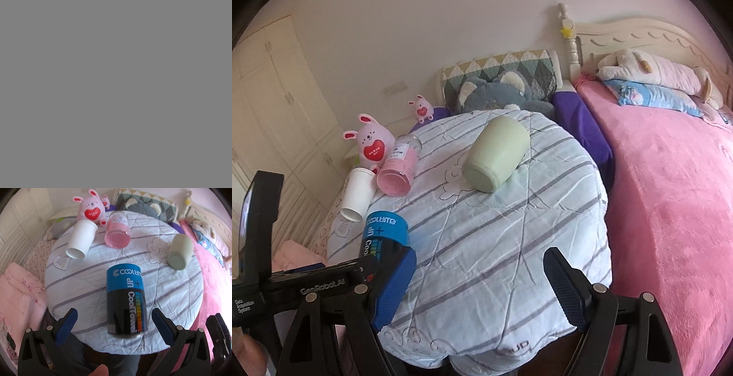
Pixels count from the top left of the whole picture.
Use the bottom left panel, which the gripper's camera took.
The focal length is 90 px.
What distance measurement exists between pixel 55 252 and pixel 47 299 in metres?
0.147

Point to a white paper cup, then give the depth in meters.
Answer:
(82, 239), 0.180 meters

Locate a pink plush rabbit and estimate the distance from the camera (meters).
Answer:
(91,212), 0.228 meters

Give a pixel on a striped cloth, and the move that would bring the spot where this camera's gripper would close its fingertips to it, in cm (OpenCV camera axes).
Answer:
[86, 289], offset (-5.7, -2.2, 5.2)

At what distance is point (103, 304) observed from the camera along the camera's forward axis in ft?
0.562

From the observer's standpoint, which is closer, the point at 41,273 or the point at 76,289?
the point at 76,289

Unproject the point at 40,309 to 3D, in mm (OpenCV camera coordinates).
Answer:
(-487, 170, 421)

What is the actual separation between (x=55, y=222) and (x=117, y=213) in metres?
1.192

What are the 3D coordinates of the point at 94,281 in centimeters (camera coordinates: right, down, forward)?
(-4.2, -0.3, 19.0)

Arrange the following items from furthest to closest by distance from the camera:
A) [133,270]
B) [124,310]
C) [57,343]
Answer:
[133,270] > [124,310] > [57,343]

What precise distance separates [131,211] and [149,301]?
0.883m

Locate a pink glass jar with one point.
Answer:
[117, 232]

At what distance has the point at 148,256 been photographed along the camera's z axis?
0.729 feet

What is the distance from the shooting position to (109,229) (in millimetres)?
187

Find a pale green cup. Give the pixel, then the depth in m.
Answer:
(180, 252), 0.163 m

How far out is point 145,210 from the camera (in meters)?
0.595

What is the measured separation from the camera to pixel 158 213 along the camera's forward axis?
1.975ft

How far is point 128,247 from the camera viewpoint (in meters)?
0.234

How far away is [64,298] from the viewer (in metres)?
0.174

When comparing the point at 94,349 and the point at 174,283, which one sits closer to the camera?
the point at 94,349

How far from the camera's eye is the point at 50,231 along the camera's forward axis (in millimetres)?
845

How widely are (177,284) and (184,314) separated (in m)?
0.081
